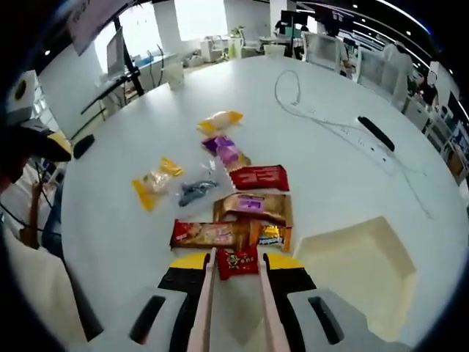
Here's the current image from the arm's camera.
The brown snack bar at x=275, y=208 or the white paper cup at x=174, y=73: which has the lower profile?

The brown snack bar is less tall.

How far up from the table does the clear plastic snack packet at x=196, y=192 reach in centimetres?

I'd say 2.1 centimeters.

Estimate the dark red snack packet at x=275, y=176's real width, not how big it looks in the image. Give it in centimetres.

Around 2.7 centimeters, I'd say.

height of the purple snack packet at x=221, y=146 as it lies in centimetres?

I'd say 2.2 centimeters.

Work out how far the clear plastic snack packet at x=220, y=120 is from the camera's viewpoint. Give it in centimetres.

About 24.5 centimeters from the camera.

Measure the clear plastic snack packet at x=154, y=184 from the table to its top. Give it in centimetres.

It stands 1.8 centimeters high.

